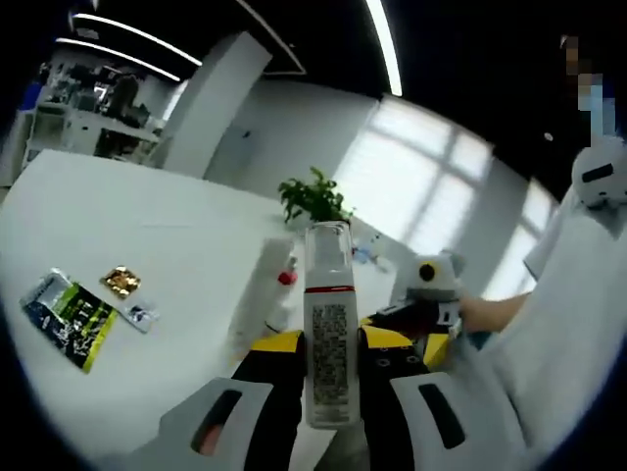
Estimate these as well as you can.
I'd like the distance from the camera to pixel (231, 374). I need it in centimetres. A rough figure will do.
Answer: Roughly 22cm
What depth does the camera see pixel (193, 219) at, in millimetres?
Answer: Roughly 584mm
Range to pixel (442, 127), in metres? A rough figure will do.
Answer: Roughly 2.12m
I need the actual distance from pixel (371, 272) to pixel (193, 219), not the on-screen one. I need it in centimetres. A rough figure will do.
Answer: Roughly 96cm
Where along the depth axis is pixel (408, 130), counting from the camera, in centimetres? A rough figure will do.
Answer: Roughly 229cm
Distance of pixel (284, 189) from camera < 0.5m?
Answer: No
